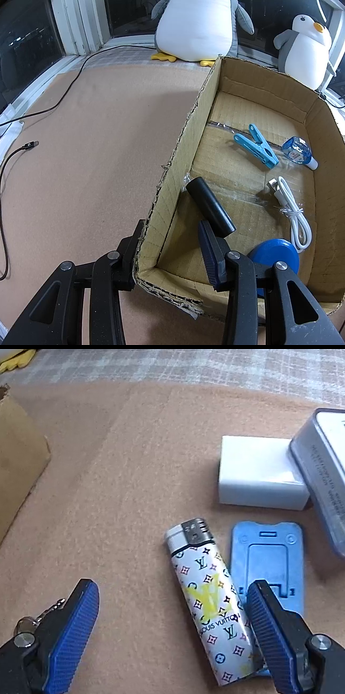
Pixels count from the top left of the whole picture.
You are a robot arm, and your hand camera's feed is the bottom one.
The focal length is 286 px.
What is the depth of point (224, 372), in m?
0.207
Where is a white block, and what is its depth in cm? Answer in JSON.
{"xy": [258, 478], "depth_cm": 13.4}
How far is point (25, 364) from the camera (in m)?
0.283
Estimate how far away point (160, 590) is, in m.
0.142
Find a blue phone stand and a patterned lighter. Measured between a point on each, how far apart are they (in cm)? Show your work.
Blue phone stand: at (268, 564), depth ~ 13.2 cm
Patterned lighter: at (212, 606), depth ~ 11.8 cm
Gap across the image ~ 3.3 cm
Depth gap = 13.2 - 11.8 = 1.4 cm
Total distance = sqrt(gap across the image**2 + depth gap**2) = sqrt(3.3**2 + 1.4**2) = 3.6 cm
